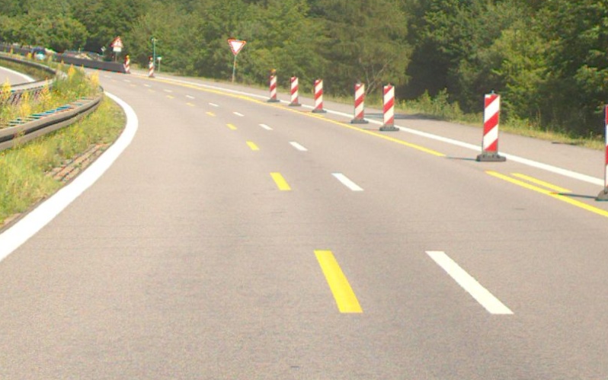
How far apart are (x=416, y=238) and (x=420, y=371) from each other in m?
10.1

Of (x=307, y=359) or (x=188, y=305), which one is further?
(x=188, y=305)

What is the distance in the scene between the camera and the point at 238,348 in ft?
46.5

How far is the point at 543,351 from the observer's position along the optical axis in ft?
46.4

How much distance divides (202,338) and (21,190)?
1509cm

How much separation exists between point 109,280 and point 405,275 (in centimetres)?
219

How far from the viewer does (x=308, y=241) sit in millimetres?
22784

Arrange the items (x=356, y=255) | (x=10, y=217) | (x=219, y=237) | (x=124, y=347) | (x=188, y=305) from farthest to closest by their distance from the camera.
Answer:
(x=10, y=217) > (x=219, y=237) > (x=356, y=255) > (x=188, y=305) > (x=124, y=347)

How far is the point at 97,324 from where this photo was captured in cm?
1537

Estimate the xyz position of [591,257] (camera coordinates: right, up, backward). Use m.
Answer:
(2.32, -0.54, -21.11)

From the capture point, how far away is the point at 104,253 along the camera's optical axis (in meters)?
21.3

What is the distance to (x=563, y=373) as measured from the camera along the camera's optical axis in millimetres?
13052

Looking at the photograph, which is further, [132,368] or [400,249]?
[400,249]

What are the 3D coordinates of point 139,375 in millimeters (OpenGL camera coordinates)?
(-813, -907, -12890)

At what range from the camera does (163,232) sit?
2372 centimetres

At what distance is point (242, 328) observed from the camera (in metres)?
15.4

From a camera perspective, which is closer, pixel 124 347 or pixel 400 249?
pixel 124 347

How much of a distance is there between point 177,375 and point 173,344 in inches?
55.1

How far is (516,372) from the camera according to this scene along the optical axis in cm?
1323

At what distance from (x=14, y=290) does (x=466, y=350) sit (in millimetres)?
4635

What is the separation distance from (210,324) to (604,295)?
3377 mm

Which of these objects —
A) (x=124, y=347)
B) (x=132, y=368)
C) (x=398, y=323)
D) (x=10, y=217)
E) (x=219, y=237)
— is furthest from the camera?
(x=10, y=217)

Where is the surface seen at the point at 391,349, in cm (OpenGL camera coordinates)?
(47, -86, -1420)
